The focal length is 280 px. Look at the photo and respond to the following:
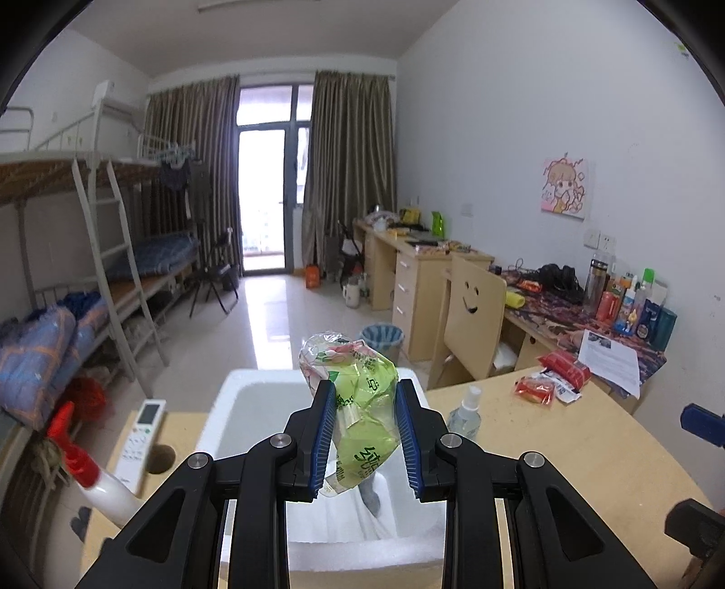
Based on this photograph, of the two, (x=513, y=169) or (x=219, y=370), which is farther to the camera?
(x=219, y=370)

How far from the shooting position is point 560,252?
3.718 feet

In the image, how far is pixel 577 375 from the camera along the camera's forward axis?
17.81 inches

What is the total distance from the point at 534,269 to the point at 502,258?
0.31 metres

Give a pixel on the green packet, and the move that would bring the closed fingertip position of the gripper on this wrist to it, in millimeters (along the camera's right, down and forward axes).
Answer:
(363, 408), offset (0, 6, -11)

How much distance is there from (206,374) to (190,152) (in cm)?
250.8

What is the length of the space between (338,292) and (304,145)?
1.99 metres

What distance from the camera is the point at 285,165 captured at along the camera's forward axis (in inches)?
122.22

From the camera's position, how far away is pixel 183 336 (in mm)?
2001

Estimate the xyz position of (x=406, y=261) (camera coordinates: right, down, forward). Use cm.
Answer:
(26.8, -34.2, 174.1)

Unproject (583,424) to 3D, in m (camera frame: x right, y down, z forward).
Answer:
(0.400, 0.199, 0.363)

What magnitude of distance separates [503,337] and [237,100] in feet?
12.57

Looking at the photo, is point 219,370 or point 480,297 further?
point 219,370

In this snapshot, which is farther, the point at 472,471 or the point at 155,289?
the point at 155,289

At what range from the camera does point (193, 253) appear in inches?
109.52

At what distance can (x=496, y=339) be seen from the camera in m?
0.87

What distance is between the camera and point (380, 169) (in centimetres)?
319.7

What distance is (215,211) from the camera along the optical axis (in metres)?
2.95
